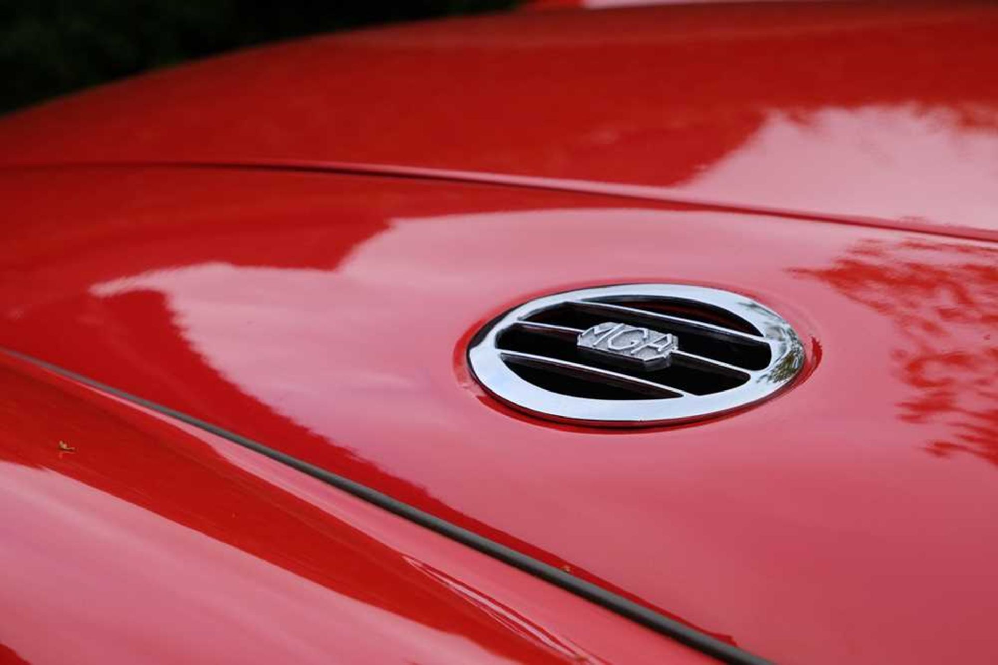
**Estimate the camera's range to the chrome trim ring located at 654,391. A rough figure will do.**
It's roughly 90 cm from the lens.

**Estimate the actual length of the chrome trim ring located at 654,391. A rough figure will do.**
About 16 cm, I think.

